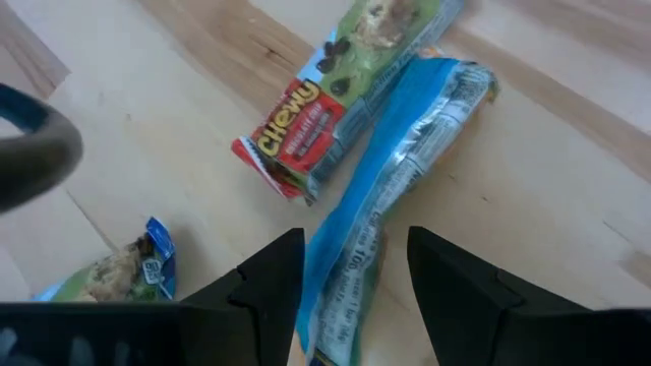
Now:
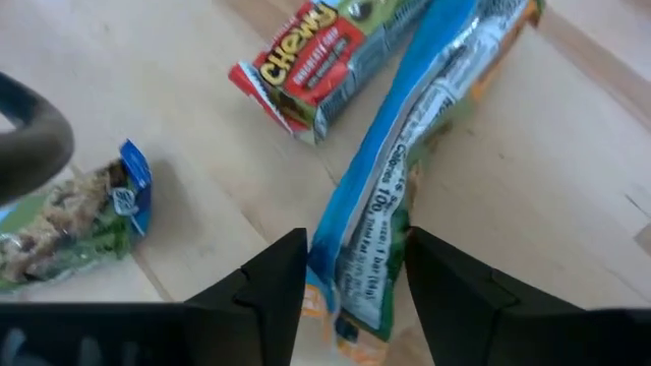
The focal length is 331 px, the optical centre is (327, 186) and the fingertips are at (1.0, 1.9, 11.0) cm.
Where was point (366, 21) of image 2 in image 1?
[345, 95]
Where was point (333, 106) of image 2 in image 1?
[323, 170]
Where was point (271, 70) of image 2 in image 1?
[266, 143]
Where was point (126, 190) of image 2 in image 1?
[154, 260]
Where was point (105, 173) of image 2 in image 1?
[135, 248]
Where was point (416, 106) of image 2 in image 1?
[390, 176]
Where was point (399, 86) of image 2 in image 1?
[372, 159]
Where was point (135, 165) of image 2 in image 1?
[159, 237]
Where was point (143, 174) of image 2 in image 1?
[167, 244]
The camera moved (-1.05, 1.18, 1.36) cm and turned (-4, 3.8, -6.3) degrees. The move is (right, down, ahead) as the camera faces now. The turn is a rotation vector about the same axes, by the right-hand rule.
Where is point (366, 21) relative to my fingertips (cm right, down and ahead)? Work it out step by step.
Match in image 1: (345, 95)
Lens distortion: small
With the camera's turn undone = (345, 95) rotated by (4, -3.8, 6.3) degrees = (335, 71)
Disparity in y = 71 − 21 = 50 px
Pixels from centre = 71 − 186 = -115 px
Depth = (focal length × move down − pixels from centre × move ahead) ÷ disparity = (331 × 1.18 − (-115) × 1.36) ÷ 50 = (390.58 − (-156.4)) ÷ 50 = 546.98 ÷ 50 = 10.9 cm
Right of the camera = (x − centre x) × depth ÷ focal length = (366 − 327) × 10.9 ÷ 331 = 1.3 cm
Down from the camera = (y − centre y) × depth ÷ focal length = (21 − 186) × 10.9 ÷ 331 = -5.4 cm
Offset = (right, down, depth) − fingertips = (1.3, -5.4, 10.9) − (1.0, 1.9, 11.0) = (0.3, -7.3, -0.1) cm
Is that point where the fingertips would close? no
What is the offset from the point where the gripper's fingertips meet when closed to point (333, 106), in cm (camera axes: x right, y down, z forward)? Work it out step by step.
Match in image 1: (323, 170)
Lens distortion: small
With the camera's turn undone = (323, 170) rotated by (4, -3.8, 6.3) degrees = (304, 145)
Disparity in y = 145 − 106 = 39 px
Pixels from centre = 145 − 186 = -41 px
Depth = (focal length × move down − pixels from centre × move ahead) ÷ disparity = (331 × 1.18 − (-41) × 1.36) ÷ 39 = (390.58 − (-55.76)) ÷ 39 = 446.34 ÷ 39 = 11.4 cm
Right of the camera = (x − centre x) × depth ÷ focal length = (333 − 327) × 11.4 ÷ 331 = 0.2 cm
Down from the camera = (y − centre y) × depth ÷ focal length = (106 − 186) × 11.4 ÷ 331 = -2.8 cm
Offset = (right, down, depth) − fingertips = (0.2, -2.8, 11.4) − (1.0, 1.9, 11.0) = (-0.8, -4.7, 0.4) cm
Is that point where the fingertips would close? no
